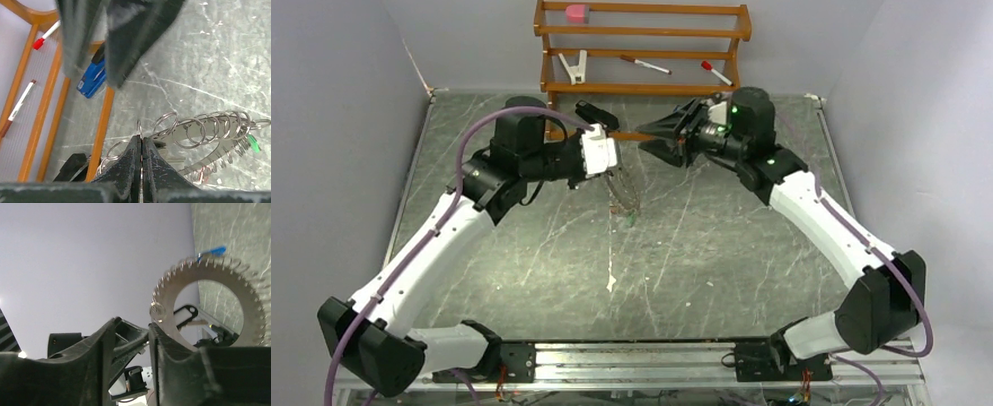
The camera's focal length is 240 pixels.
[request] Is the point at (x=126, y=173) less than 160mm out from the lens? Yes or no?
[reply] Yes.
[request] Is the point at (x=12, y=6) less than 800mm out from the lens? Yes or no?
[reply] Yes.
[request] Is the point at (x=172, y=30) less than 200mm out from the lens? Yes or no?
[reply] No.
[request] Is the point at (x=195, y=150) less than 180mm out from the lens? Yes or no?
[reply] No.
